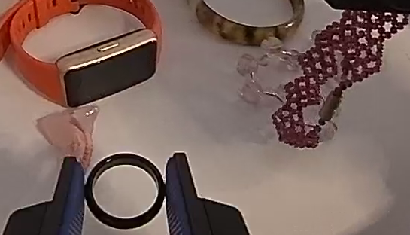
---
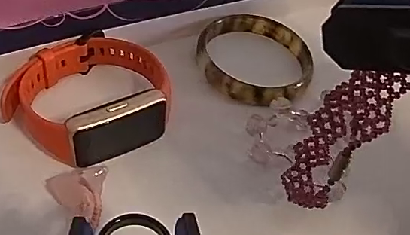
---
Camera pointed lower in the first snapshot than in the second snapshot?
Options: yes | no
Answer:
yes
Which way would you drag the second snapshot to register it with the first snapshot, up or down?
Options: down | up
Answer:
up
